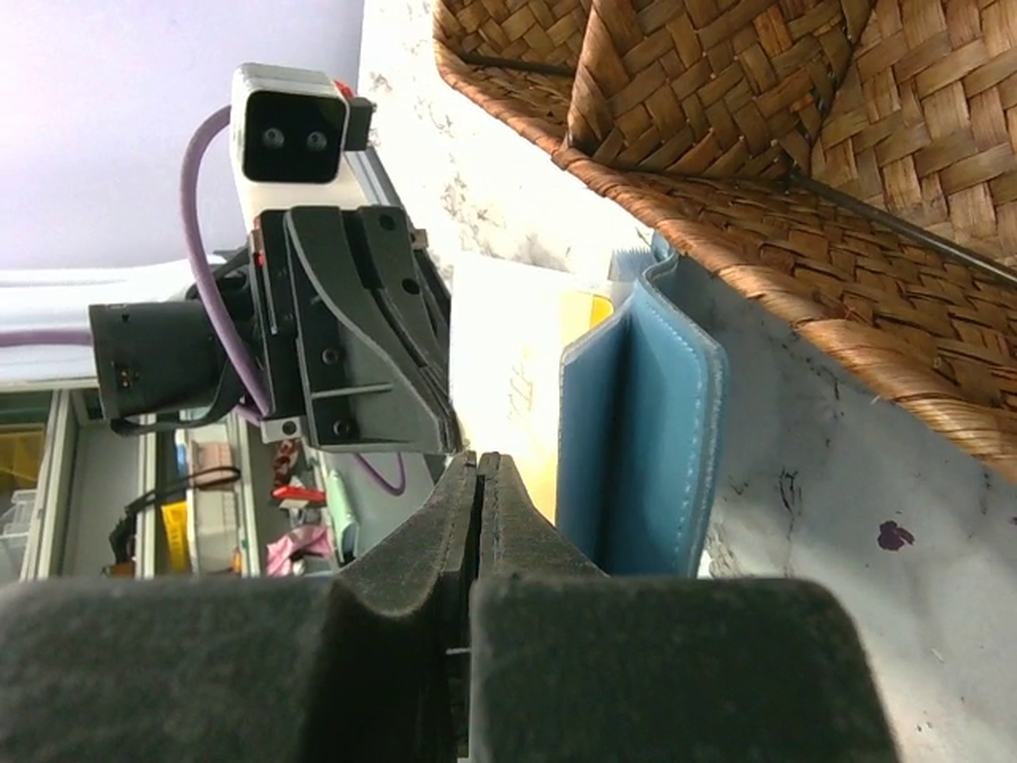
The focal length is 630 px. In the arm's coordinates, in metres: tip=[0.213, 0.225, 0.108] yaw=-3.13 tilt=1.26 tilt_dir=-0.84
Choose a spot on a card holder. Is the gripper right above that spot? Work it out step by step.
Card holder: at (644, 380)
Spot straight below the gripper: (779, 435)
Gap right in the picture ≈ 0.027 m (as if seen from straight overhead; perspective puts the point's pixel left of the landing spot)
Gap up in the picture ≈ 0.021 m
Picture right, in the arm's axes = (cos(yaw), sin(yaw)) = (cos(-3.13), sin(-3.13)) = (-1.000, -0.012)
Picture up, in the arm's axes = (-sin(yaw), cos(yaw)) = (0.012, -1.000)
Move = gap right * picture right + gap up * picture up = 0.027 * (-1.000, -0.012) + 0.021 * (0.012, -1.000) = (-0.027, -0.021) m
Goal = tip + move = (0.213, 0.225) + (-0.027, -0.021) = (0.186, 0.204) m
Length of the move = sqrt((-0.027)^2 + (-0.021)^2) = 0.034 m
Lined up (within 0.02 m)? 0.034 >= 0.02, so no
